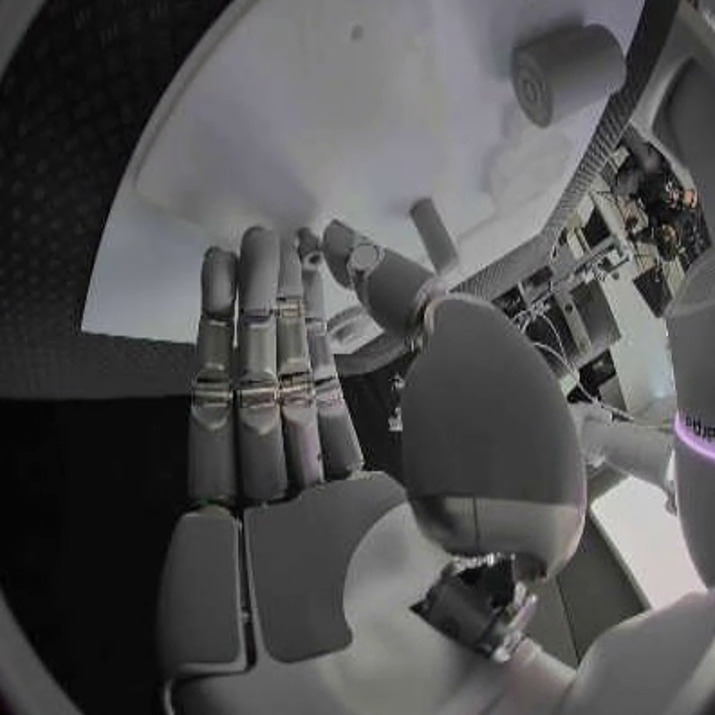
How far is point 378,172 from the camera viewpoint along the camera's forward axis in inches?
4.45

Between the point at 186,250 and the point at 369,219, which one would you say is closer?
the point at 186,250

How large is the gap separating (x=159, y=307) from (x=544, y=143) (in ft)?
0.950

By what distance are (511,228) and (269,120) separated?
293mm

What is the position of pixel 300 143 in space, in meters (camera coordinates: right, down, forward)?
(-0.024, -0.068, 0.081)

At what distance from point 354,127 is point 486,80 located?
7.3cm

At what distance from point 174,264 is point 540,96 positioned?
194mm

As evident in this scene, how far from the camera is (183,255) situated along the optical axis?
99mm

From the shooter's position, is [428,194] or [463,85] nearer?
[463,85]

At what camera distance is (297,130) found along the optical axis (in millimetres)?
75

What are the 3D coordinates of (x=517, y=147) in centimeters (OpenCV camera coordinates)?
(11.5, -12.0, 12.4)

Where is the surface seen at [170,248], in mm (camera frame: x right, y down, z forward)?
(-90, -40, 91)

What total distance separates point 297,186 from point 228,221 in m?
0.035

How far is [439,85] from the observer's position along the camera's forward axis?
0.077 m

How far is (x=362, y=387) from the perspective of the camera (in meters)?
1.528

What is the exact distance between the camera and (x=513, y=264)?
1.377 feet

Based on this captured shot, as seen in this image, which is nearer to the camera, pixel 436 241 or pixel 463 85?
pixel 463 85

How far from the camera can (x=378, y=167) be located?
109 mm

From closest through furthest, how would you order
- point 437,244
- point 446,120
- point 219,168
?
1. point 219,168
2. point 446,120
3. point 437,244

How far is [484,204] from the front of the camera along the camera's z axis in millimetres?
184

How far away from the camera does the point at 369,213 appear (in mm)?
141

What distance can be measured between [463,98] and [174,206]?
0.458ft

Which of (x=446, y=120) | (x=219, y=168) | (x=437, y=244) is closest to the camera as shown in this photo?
(x=219, y=168)
